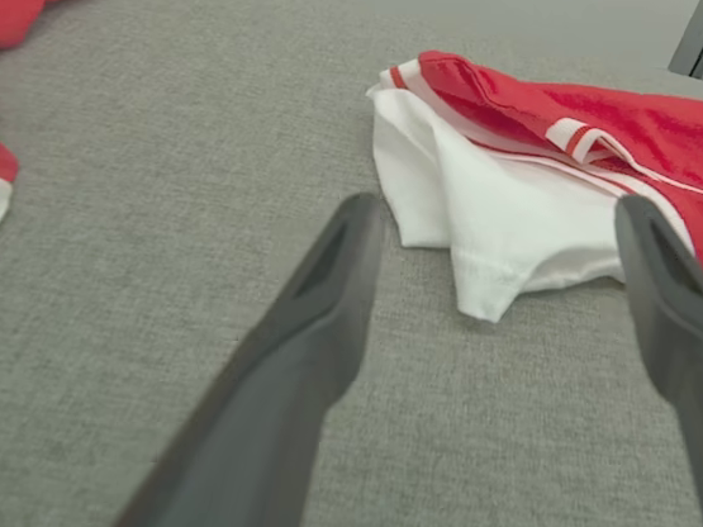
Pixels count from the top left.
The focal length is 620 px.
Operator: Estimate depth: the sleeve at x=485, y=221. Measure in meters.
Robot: 0.189 meters
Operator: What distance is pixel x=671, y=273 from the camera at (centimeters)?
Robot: 8.0 centimeters
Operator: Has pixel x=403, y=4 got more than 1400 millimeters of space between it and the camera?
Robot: No
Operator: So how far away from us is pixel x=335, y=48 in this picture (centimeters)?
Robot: 31.5 centimeters
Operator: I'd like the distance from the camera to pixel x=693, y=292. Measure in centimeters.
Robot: 7.5 centimeters
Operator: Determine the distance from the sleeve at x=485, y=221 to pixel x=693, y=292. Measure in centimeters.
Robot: 11.5 centimeters
